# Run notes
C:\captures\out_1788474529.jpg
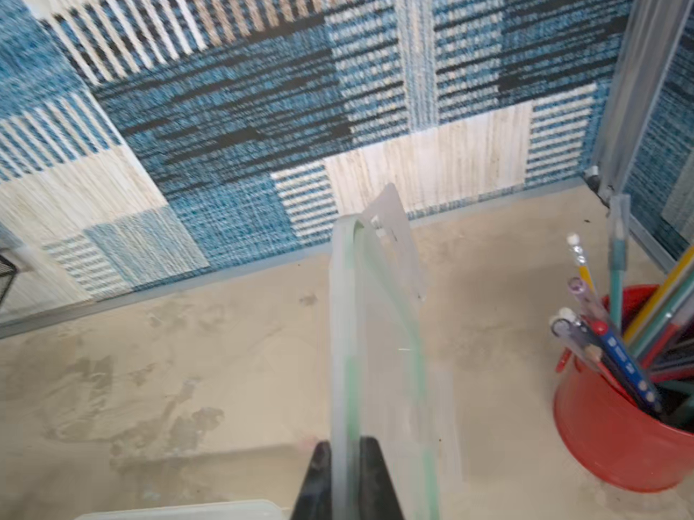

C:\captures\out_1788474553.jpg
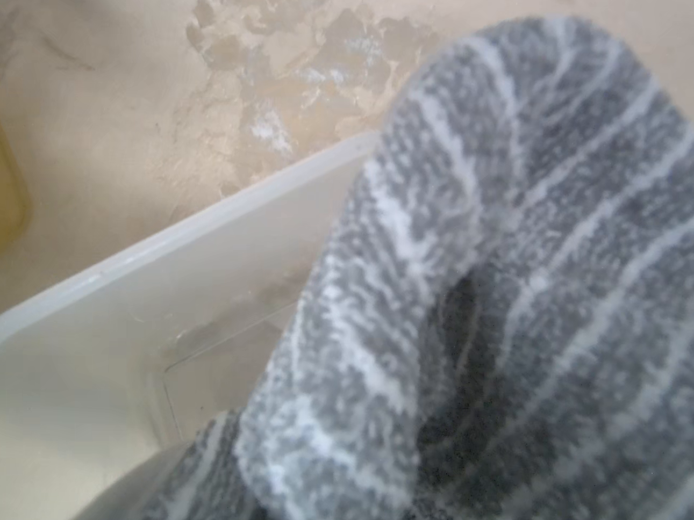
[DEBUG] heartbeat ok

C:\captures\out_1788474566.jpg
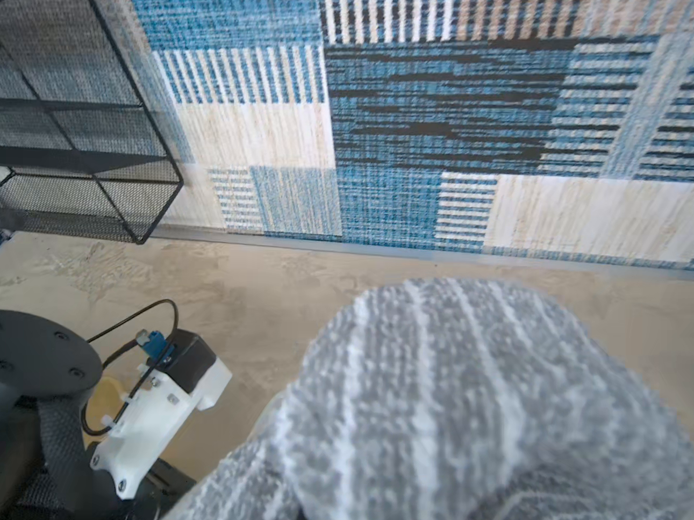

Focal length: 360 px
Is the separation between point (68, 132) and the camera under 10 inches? no
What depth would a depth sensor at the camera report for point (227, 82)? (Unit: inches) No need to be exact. 18 inches
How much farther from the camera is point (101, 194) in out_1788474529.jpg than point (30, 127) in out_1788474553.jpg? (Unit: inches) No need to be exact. 11 inches
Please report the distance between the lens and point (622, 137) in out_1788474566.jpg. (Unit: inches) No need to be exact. 16 inches
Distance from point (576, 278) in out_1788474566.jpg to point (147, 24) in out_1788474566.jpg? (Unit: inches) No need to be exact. 23 inches
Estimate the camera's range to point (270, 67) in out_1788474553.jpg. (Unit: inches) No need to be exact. 7 inches
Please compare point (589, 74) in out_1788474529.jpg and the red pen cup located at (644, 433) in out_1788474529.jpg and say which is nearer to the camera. the red pen cup located at (644, 433) in out_1788474529.jpg
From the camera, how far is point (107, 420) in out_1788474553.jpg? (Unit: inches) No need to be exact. 6 inches
